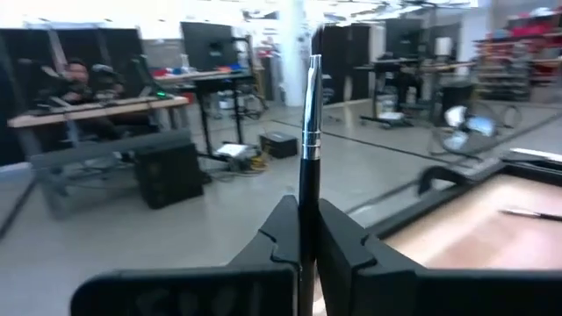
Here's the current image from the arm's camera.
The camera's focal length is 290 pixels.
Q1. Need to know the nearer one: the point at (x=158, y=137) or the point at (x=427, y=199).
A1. the point at (x=427, y=199)

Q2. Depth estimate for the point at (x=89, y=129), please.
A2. 2.30 meters

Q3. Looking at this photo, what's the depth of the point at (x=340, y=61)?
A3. 4.84 meters

